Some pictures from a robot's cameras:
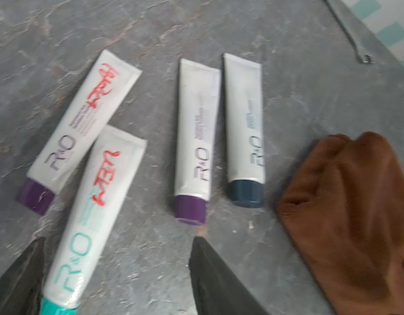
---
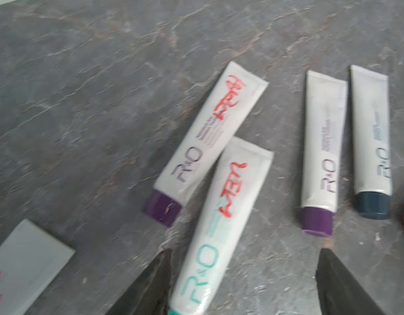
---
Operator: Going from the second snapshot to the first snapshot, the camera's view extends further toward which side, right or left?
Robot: right
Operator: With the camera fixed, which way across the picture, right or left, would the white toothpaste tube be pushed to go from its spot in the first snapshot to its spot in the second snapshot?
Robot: right
